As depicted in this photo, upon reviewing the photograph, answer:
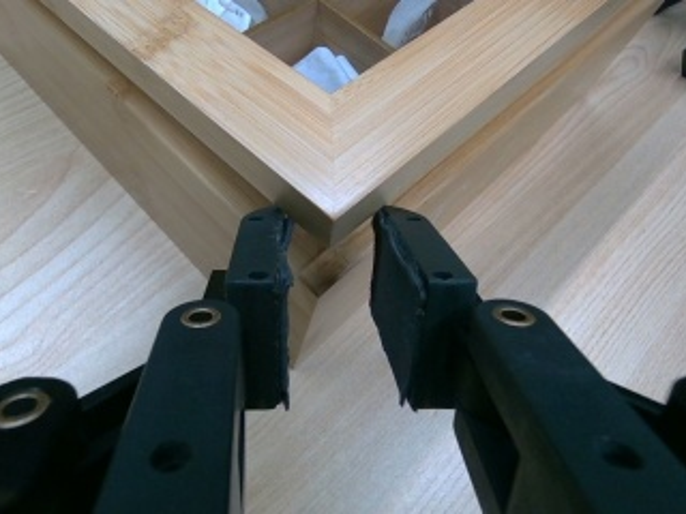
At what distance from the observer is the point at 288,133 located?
0.100m

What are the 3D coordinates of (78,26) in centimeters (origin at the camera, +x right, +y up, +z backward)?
(-7.1, 6.2, -11.9)

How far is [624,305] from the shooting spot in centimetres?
21.7

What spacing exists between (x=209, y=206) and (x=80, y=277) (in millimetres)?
87

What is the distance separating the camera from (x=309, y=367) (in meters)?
0.178

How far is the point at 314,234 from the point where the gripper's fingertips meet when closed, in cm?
1.3

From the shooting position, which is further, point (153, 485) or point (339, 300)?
point (339, 300)

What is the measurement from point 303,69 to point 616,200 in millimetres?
181

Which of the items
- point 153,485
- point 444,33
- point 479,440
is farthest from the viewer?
point 444,33

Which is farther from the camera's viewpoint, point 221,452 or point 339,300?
point 339,300

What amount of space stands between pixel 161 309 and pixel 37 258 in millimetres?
56

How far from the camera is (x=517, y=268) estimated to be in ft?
0.707

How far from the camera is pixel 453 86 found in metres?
0.116

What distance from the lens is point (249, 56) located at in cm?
10.8

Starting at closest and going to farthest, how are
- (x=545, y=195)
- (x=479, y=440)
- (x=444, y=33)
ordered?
1. (x=479, y=440)
2. (x=444, y=33)
3. (x=545, y=195)

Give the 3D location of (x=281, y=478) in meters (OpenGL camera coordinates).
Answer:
(-0.021, -0.076, -0.159)

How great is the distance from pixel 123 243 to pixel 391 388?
4.85 inches

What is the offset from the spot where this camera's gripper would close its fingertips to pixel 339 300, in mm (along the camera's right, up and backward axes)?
(-1, -11, -26)

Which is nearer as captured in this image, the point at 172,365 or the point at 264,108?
the point at 172,365

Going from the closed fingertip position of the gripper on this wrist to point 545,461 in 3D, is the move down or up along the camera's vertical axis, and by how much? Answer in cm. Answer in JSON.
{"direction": "down", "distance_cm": 2.1}

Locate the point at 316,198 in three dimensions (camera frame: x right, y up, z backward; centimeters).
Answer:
(-0.6, 1.2, -9.4)

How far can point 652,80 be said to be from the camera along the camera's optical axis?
0.295 metres

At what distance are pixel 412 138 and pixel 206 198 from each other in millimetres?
56

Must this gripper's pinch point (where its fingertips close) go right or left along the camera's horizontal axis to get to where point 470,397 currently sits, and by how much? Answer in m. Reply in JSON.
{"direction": "right", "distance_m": 0.022}

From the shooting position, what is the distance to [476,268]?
0.212 metres

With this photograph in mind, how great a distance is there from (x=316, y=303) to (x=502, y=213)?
0.487 feet

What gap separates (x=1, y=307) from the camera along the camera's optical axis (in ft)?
0.543
